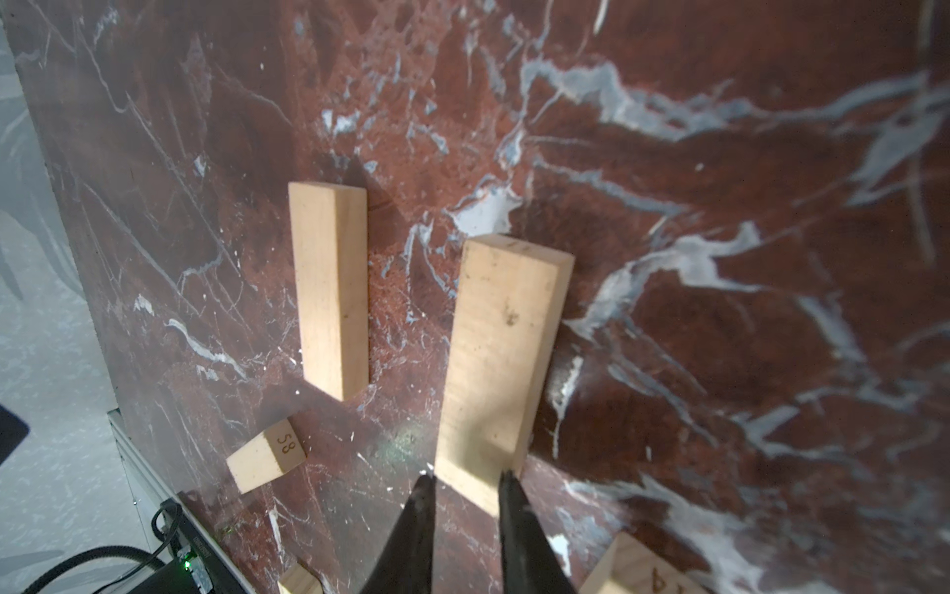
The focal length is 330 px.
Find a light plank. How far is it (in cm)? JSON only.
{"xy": [265, 459], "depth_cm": 18.5}
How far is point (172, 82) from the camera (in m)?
0.175
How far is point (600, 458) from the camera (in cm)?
9.4
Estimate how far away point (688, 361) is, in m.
0.077
